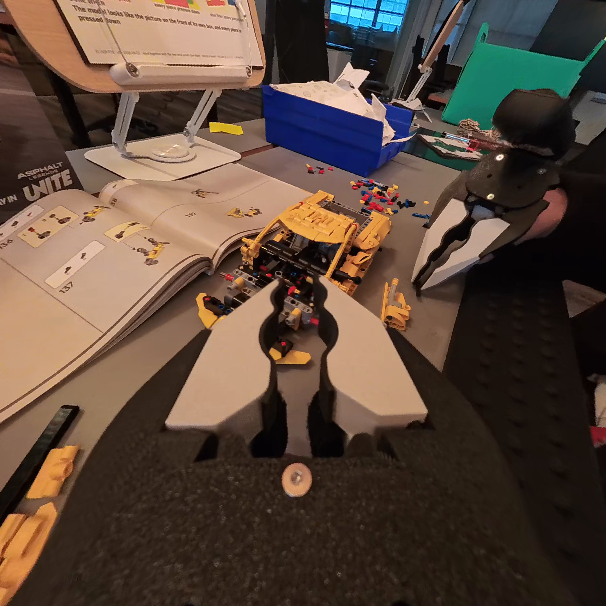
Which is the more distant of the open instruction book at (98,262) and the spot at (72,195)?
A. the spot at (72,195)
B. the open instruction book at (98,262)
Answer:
A
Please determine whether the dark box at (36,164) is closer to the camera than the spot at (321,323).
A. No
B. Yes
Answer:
A
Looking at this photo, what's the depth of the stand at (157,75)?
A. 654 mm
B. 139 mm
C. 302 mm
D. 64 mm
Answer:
C
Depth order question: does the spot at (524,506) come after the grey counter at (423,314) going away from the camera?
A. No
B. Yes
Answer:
A
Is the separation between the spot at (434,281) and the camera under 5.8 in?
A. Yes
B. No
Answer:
B
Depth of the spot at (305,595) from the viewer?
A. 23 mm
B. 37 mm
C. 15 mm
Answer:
B
